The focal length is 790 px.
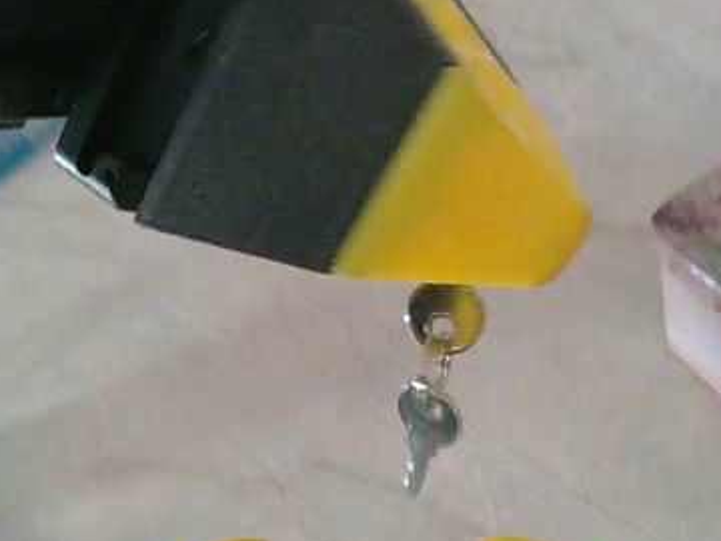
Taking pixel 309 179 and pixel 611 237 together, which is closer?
pixel 309 179

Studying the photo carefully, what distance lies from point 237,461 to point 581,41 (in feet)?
1.147

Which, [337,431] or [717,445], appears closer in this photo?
[717,445]

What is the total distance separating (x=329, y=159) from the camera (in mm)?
114

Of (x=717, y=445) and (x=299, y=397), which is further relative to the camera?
(x=299, y=397)

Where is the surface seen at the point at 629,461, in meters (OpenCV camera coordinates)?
(0.119, 0.084, 0.345)

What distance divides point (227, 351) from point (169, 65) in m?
0.351

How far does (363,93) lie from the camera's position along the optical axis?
0.110m

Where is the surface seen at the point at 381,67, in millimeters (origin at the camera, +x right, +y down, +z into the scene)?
(3, -28, 109)

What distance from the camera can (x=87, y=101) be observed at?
0.131 metres

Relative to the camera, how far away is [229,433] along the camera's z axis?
0.427 meters

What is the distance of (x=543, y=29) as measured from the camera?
546 millimetres

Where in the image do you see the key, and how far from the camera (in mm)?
(439, 321), 137 mm

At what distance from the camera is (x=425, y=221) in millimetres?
114

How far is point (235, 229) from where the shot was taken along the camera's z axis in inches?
4.76

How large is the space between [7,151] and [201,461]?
1.453 feet

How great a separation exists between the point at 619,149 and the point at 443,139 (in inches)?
14.90

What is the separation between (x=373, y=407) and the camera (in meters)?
0.406
